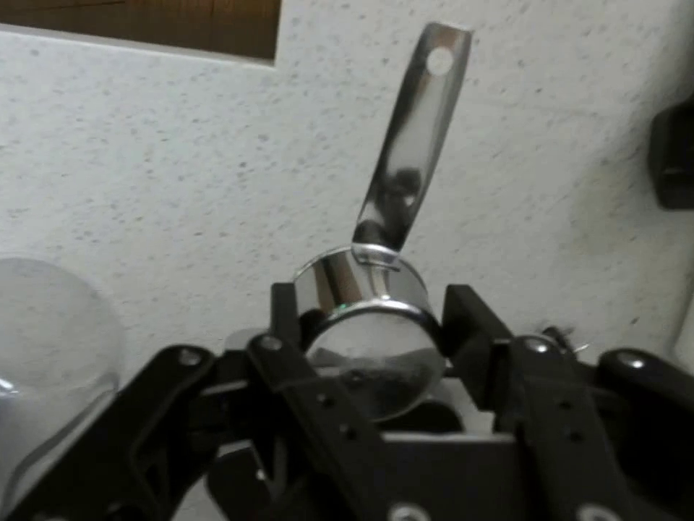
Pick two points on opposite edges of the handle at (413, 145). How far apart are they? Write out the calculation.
Real size: about 1.8 cm
Edges: (385, 137), (439, 154)
Size in pixels = sqrt((439 - 385)^2 + (154 - 137)^2) = 57 px
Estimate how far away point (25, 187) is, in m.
0.297
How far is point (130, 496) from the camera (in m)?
0.081
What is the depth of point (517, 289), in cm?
33.2
